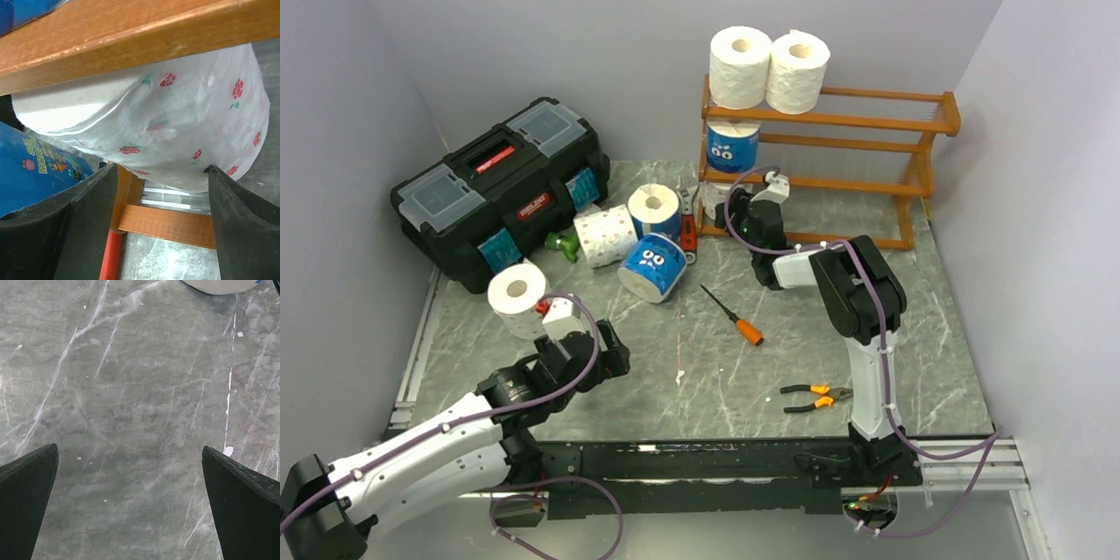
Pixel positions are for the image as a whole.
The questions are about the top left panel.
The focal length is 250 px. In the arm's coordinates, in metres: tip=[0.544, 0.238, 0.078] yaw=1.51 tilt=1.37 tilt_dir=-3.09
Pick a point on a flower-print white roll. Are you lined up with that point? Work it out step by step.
Flower-print white roll: at (193, 117)
Where the gripper would land if it went straight down: (161, 170)
Gap right in the picture ≈ 0.040 m
Gap up in the picture ≈ 0.002 m
Picture right, in the arm's axes = (cos(yaw), sin(yaw)) = (cos(1.51), sin(1.51)) = (0.061, 0.998)
Picture up, in the arm's axes = (-sin(yaw), cos(yaw)) = (-0.998, 0.061)
Move = gap right · picture right + gap up · picture up = 0.040 · (0.061, 0.998) + 0.002 · (-0.998, 0.061) = (0.000, 0.040) m
New position = tip + move = (0.544, 0.238) + (0.000, 0.040) = (0.544, 0.278) m
Distance to move = √(0.000² + 0.040²) = 0.040 m
Lined up (within 0.02 m)? 0.040 ≥ 0.02, so no
